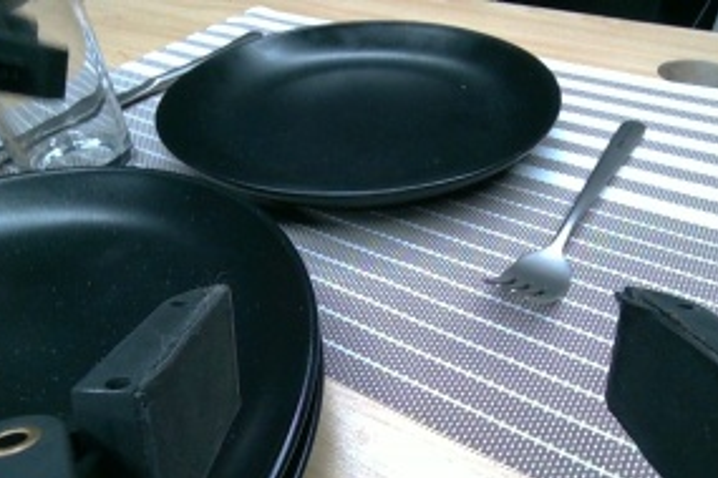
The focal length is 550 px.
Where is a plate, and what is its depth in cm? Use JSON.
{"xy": [369, 114], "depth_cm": 31.1}
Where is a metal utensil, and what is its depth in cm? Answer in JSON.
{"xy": [535, 277], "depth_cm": 21.7}
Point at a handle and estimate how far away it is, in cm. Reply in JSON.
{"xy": [628, 134], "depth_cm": 29.1}
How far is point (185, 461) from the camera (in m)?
0.079
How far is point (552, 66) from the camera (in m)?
0.370
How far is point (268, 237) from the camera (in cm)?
18.9
